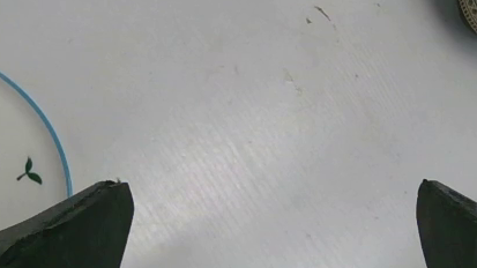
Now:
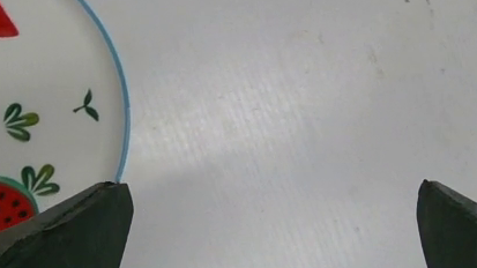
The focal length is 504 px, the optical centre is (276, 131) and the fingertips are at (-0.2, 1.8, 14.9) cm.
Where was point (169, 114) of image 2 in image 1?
[109, 165]
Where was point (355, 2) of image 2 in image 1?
[261, 33]
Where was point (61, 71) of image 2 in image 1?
[0, 145]
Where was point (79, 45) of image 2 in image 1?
[11, 120]
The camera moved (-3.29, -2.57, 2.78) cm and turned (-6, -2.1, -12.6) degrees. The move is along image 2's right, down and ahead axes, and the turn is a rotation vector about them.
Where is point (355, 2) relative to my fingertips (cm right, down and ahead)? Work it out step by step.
Same point in image 1: (261, 33)
Lens distortion: small
Corrected for the turn = (261, 33) rotated by (6, 2.1, 12.6) degrees = (307, -22)
Parallax in x = 307 - 355 = -48 px
Pixels from centre = 307 - 276 = 31 px
Depth = (focal length · move right - pixels from centre · move ahead) / parallax = (504 · (-3.29) - 31 · 2.78) / (-48) = (-1658.16 - 86.18) / (-48) = -1744.34 / (-48) = 36.3 cm
Right of the camera = (x - centre x) · depth / focal length = (355 - 276) · 36.3 / 504 = 5.7 cm
Down from the camera = (y - centre y) · depth / focal length = (2 - 131) · 36.3 / 504 = -9.3 cm
From the fingertips = (right, down, depth) - fingertips = (5.7, -9.3, 36.3) - (-0.2, 1.8, 14.9) = (5.9, -11.1, 21.4) cm
Is that point where the fingertips would close? no
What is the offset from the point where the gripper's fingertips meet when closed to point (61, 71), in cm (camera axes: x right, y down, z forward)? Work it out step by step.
Same point in image 1: (0, 145)
Lens distortion: small
Corrected for the turn = (0, 145) rotated by (6, 2.1, 12.6) degrees = (30, 35)
Parallax in y = 35 - 71 = -36 px
Pixels from centre = 35 - 131 = -96 px
Depth = (focal length · move down - pixels from centre · move ahead) / parallax = (504 · (-2.57) - (-96) · 2.78) / (-36) = (-1295.28 - (-266.88)) / (-36) = -1028.4 / (-36) = 28.6 cm
Right of the camera = (x - centre x) · depth / focal length = (61 - 276) · 28.6 / 504 = -12.2 cm
Down from the camera = (y - centre y) · depth / focal length = (71 - 131) · 28.6 / 504 = -3.4 cm
From the fingertips = (right, down, depth) - fingertips = (-12.2, -3.4, 28.6) - (-0.2, 1.8, 14.9) = (-12.0, -5.2, 13.7) cm
Is that point where the fingertips would close? no
